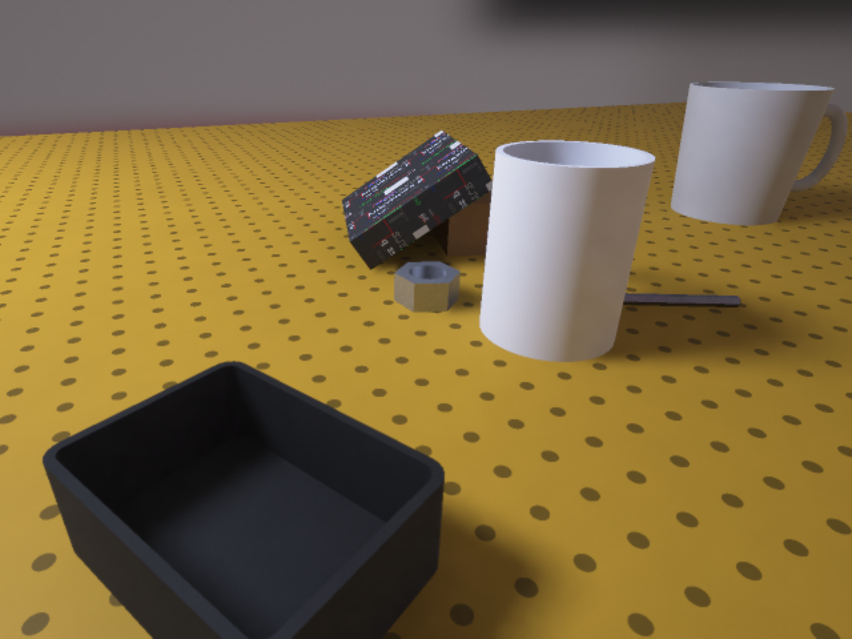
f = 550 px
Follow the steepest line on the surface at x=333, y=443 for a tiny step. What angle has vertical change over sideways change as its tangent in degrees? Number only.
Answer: 90
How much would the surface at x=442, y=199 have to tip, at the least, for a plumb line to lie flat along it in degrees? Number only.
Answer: 0
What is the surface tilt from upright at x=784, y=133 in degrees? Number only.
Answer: 4
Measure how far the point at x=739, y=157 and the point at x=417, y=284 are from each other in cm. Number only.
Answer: 30.5
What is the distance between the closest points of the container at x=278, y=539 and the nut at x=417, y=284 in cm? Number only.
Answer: 12.5
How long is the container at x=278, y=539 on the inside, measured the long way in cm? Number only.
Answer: 8.5
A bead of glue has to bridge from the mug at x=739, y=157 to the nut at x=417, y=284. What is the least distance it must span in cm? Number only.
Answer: 27.0
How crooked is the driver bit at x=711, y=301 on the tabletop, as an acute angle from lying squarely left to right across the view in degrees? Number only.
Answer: 1
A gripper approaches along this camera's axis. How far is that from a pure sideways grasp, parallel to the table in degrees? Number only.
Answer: 27
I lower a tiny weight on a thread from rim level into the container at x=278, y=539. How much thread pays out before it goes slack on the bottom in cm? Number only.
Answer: 3.0
